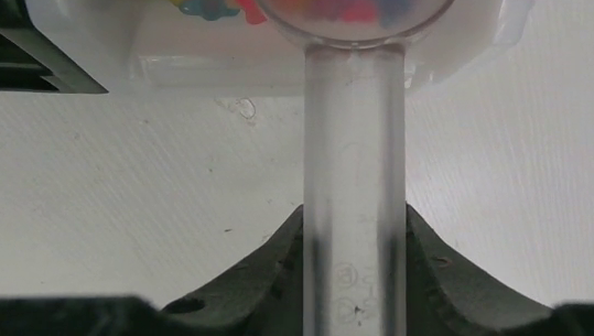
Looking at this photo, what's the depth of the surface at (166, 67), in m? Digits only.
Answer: 0.156
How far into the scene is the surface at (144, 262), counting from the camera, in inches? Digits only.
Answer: 10.4
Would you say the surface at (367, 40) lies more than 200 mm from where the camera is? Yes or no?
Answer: no
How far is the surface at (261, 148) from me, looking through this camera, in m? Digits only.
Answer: 0.229
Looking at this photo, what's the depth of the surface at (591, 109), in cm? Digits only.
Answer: 22.4
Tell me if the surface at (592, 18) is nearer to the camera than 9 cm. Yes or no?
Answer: no
